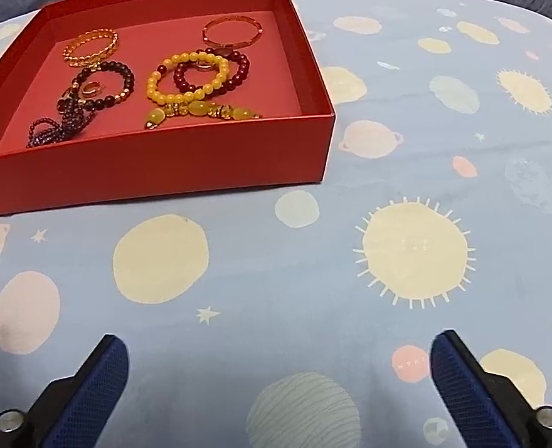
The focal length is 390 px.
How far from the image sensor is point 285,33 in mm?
293

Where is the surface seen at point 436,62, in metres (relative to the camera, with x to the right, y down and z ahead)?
(0.144, -0.147, 0.310)

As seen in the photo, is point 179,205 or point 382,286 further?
point 179,205

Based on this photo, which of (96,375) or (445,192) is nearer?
(96,375)

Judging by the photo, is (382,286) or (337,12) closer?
(382,286)

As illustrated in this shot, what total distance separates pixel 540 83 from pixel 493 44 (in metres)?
0.071

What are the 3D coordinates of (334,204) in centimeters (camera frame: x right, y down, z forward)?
(3.3, -1.1, 21.6)

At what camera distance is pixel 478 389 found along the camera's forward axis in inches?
3.05

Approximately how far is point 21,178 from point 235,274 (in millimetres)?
132

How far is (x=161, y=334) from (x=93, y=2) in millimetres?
331

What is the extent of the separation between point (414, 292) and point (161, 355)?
0.416 feet

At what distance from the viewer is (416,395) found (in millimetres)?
155

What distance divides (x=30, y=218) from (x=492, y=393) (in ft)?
0.801

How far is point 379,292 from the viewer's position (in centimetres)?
18.6

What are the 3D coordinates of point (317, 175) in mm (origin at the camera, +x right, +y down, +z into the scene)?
(23, -27, 216)

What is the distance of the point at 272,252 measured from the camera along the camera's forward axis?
0.653 feet

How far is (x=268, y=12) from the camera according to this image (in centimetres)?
34.8

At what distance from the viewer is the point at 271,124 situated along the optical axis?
0.181m

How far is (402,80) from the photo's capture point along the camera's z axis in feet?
0.942

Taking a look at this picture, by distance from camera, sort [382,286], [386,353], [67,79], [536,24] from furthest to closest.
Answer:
[536,24]
[67,79]
[382,286]
[386,353]

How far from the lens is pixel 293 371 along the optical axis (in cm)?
16.3

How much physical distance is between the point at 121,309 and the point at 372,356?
122 millimetres

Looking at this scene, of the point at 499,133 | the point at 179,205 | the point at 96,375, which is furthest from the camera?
the point at 499,133
